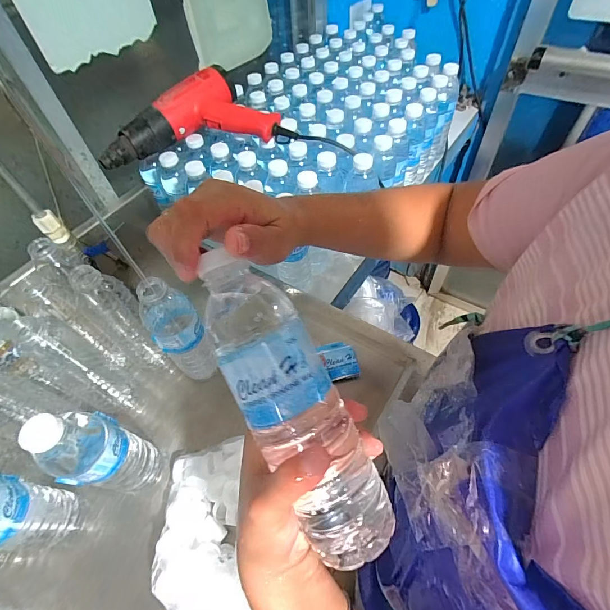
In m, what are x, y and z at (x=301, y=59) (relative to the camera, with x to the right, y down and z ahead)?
(-0.008, -0.568, 0.792)

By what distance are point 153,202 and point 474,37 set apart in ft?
3.06

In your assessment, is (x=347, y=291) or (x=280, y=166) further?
(x=347, y=291)

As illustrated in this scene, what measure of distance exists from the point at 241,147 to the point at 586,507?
0.70 meters

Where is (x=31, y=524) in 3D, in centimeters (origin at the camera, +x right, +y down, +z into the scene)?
(-30.0, 24.2, 37.6)

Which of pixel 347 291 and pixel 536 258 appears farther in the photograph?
pixel 347 291

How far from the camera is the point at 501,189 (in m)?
0.29

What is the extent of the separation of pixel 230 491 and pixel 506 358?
0.34m

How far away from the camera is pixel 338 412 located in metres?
0.23

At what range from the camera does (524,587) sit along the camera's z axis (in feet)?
0.52

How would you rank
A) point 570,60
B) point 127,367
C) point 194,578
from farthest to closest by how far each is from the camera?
point 570,60 → point 127,367 → point 194,578

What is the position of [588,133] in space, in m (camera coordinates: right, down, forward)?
(1.366, -0.825, 1.649)

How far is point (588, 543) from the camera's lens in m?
0.15

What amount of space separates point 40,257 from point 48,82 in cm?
27.2

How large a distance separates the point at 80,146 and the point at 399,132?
54.8cm

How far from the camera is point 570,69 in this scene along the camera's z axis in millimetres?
805

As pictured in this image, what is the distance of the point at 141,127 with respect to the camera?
564 millimetres

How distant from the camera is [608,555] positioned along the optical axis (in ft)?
0.47

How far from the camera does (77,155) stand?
0.57 meters

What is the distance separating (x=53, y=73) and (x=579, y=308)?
0.69 metres

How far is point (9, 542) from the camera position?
35.4cm

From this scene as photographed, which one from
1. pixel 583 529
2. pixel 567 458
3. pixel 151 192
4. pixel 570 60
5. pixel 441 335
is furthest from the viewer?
pixel 441 335

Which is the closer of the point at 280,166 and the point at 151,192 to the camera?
the point at 280,166
